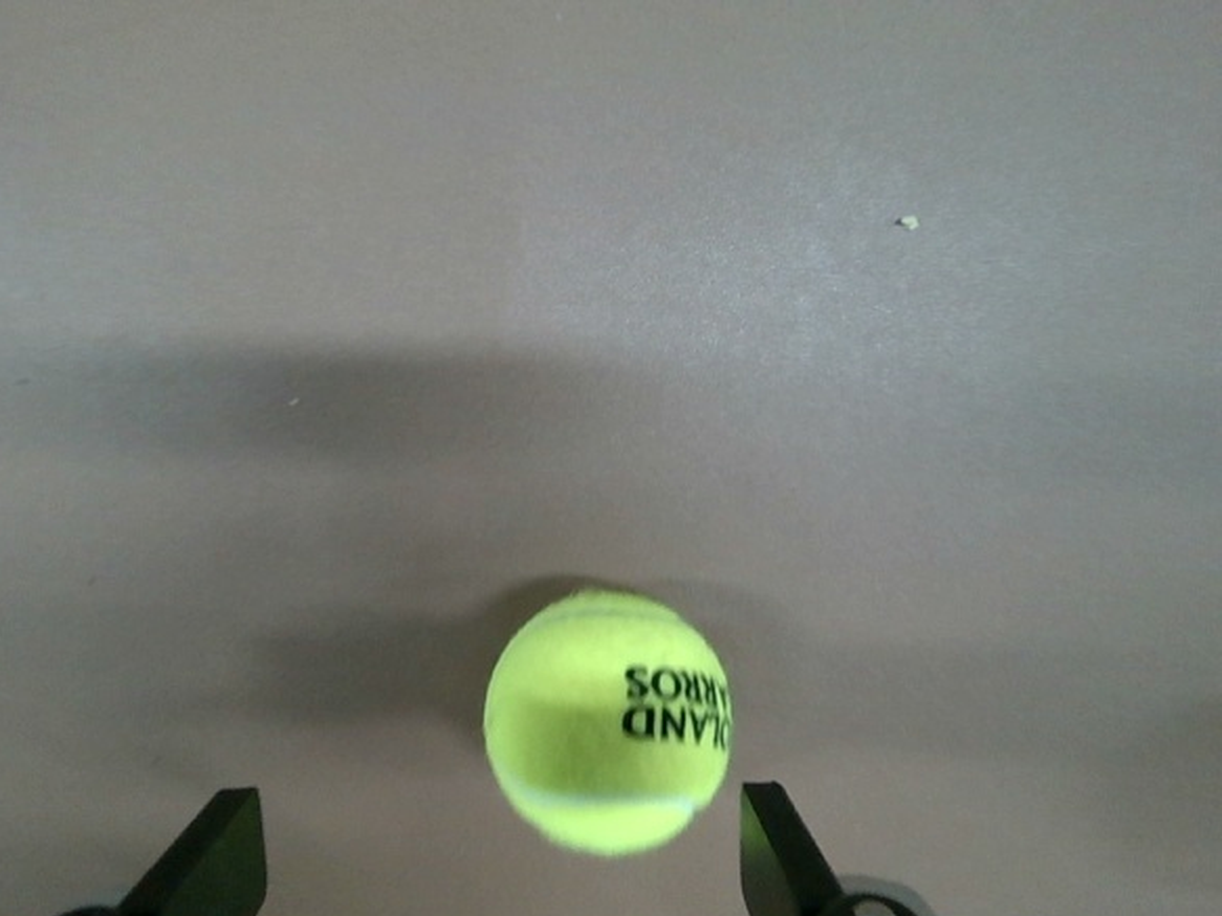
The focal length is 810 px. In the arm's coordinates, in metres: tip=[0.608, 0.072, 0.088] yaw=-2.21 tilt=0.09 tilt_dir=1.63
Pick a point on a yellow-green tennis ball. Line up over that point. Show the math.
Yellow-green tennis ball: at (608, 717)
Where the gripper would land: (519, 729)
Gap right in the image ≈ 0.021 m
Gap up in the image ≈ 0.005 m
Image right, in the arm's axes = (cos(yaw), sin(yaw)) = (cos(-2.21), sin(-2.21)) = (-0.597, -0.803)
Image up, in the arm's axes = (-sin(yaw), cos(yaw)) = (0.803, -0.597)
Move = gap right × image right + gap up × image up = 0.021 × (-0.597, -0.803) + 0.005 × (0.803, -0.597) = (-0.009, -0.020) m
New position = tip + move = (0.608, 0.072) + (-0.009, -0.020) = (0.599, 0.052) m
Length of the move = √((-0.009)² + (-0.020)²) = 0.022 m
Lined up already (within 0.02 m)? 0.022 ≥ 0.02, so no
